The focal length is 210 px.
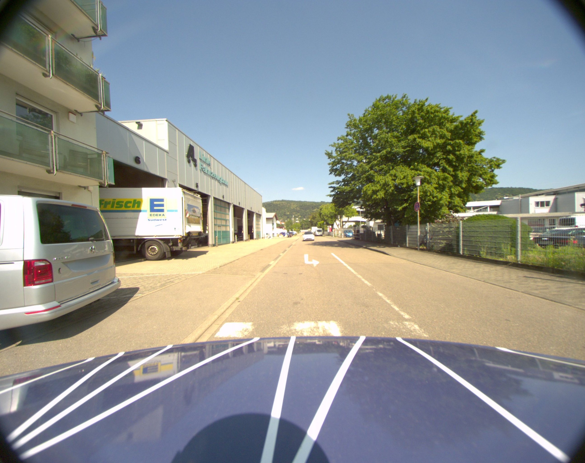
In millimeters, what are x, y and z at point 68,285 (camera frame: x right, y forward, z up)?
(-3220, 2939, -735)

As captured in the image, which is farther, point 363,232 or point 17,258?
point 363,232

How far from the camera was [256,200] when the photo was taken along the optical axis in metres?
36.1

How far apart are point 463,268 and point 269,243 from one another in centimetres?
2078

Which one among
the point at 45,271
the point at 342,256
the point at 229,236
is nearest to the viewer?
the point at 45,271

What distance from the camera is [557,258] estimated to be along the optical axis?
19.8ft

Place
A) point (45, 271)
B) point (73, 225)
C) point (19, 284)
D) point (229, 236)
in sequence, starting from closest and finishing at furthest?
point (19, 284), point (45, 271), point (73, 225), point (229, 236)

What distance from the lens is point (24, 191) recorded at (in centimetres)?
616

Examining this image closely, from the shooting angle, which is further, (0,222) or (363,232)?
(363,232)

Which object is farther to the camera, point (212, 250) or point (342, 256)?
point (212, 250)

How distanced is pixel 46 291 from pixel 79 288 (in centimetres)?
45

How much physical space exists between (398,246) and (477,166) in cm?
726

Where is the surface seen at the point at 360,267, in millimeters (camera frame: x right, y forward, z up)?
(2865, 8767, -1441)

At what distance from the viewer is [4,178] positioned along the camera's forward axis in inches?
227

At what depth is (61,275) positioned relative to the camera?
290 centimetres

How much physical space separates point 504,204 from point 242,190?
7029 centimetres

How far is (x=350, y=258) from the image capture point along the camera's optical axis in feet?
38.8

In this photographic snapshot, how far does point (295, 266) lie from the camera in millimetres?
9820

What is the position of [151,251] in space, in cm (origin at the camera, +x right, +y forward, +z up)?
(-706, 1019, -89)

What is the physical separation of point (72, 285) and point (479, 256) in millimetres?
12643

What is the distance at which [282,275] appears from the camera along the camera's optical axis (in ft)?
26.1

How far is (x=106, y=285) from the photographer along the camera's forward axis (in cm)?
383

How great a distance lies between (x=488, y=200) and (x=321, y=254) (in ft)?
228
